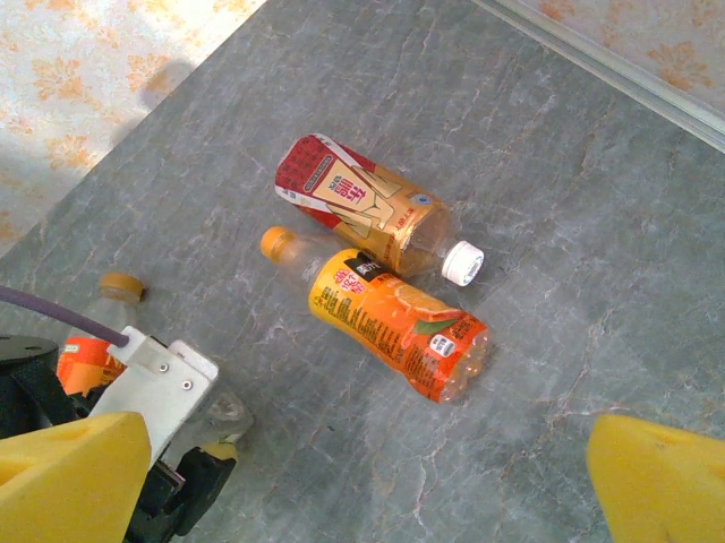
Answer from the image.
If your eyes travel up the frame, which of the orange juice bottle located at x=397, y=322 or the red-labelled bottle located at x=357, y=209 is the final one they meet?
The red-labelled bottle

Which way would a fan aimed from the red-labelled bottle located at x=357, y=209 at the smaller orange-labelled bottle located at x=88, y=345 push the air, right or left as seen by the camera?
Left

Turning the photo upside down by flipping it top to bottom, on which side would the smaller orange-labelled bottle located at x=88, y=345 appear, left or right?
Left

